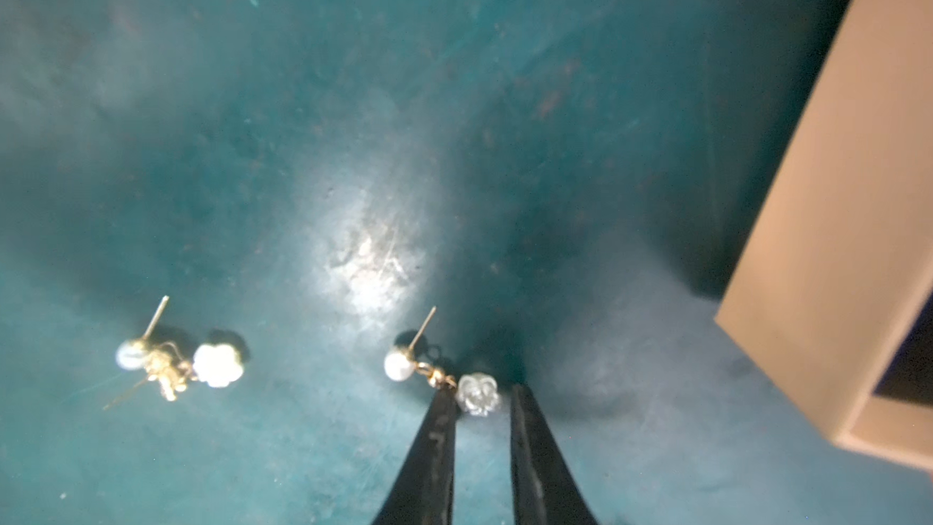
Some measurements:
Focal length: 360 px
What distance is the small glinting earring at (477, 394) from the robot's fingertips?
Close to 0.6 centimetres.
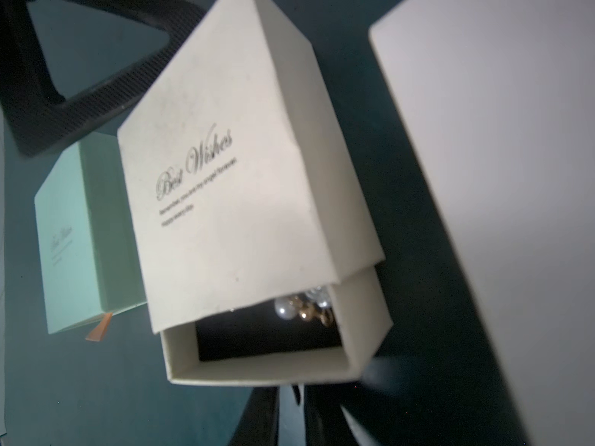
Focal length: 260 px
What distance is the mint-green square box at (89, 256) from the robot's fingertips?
Close to 11.6 centimetres.
